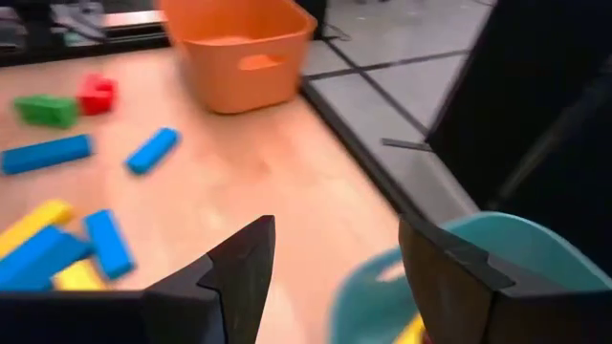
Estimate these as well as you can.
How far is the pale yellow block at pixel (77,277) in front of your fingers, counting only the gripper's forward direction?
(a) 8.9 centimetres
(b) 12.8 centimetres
b
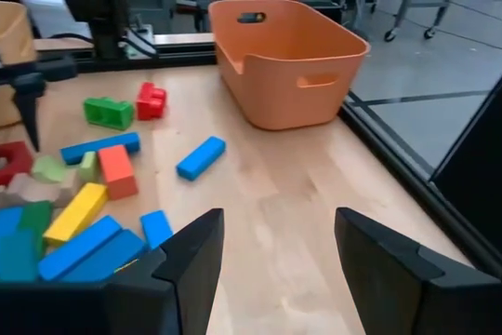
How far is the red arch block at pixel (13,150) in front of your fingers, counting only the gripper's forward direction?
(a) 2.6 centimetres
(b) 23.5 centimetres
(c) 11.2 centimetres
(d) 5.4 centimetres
b
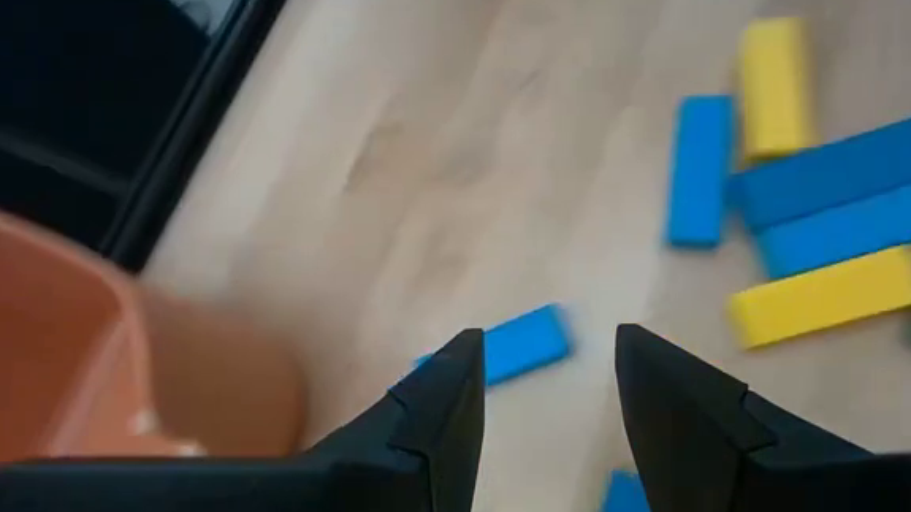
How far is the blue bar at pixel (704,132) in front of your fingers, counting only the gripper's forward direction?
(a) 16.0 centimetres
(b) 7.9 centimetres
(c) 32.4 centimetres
a
